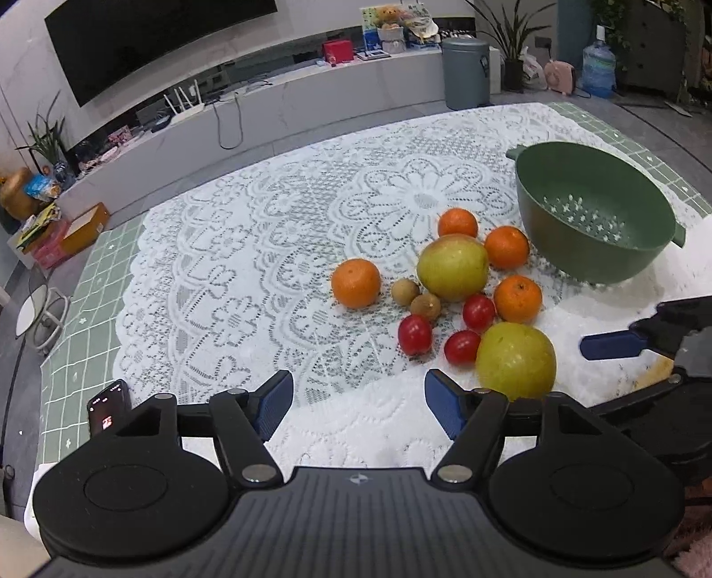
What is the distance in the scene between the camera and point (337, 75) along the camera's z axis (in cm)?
144.0

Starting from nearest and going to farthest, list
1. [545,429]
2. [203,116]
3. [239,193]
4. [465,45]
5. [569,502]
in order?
1. [569,502]
2. [545,429]
3. [239,193]
4. [465,45]
5. [203,116]

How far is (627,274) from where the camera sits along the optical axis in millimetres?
241

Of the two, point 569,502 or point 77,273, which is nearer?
point 569,502

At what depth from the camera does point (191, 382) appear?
0.300 meters

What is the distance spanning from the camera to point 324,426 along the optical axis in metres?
0.255

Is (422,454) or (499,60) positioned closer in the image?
(422,454)

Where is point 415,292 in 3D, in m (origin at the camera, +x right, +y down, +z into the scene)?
(0.055, 0.003, 0.303)

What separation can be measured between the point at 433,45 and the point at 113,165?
1.911 meters

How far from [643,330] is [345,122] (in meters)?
1.735

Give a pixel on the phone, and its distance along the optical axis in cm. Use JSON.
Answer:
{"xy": [107, 411], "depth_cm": 27.6}

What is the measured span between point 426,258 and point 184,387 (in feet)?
0.882

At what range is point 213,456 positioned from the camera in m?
0.239

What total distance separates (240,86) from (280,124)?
37.7cm

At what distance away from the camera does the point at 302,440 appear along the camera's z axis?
24.9 centimetres

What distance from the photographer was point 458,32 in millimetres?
1517

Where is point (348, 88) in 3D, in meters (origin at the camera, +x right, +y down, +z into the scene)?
(-0.039, -1.042, 1.509)

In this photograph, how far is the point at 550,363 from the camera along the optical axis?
0.202 m
